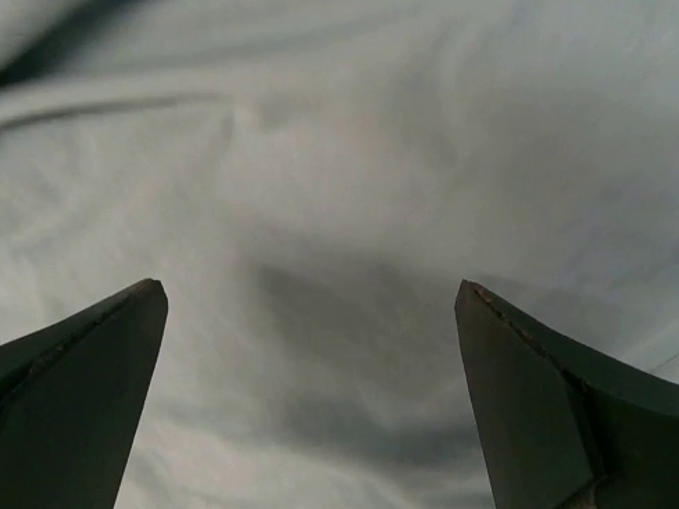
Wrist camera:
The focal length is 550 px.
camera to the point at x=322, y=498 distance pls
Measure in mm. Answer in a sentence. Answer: The distance between the lens and the point at x=322, y=498 is 222 mm.
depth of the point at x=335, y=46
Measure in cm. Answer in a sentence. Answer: The point at x=335, y=46 has a depth from the camera of 17 cm.
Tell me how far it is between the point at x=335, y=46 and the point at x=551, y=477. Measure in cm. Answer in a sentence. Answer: The actual distance between the point at x=335, y=46 and the point at x=551, y=477 is close to 13 cm.
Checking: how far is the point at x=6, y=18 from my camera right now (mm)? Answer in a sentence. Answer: The camera is separated from the point at x=6, y=18 by 196 mm.
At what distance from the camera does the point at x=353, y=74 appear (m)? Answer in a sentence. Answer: In this image, the depth of the point at x=353, y=74 is roughly 0.17 m.
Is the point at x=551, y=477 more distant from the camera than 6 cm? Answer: Yep
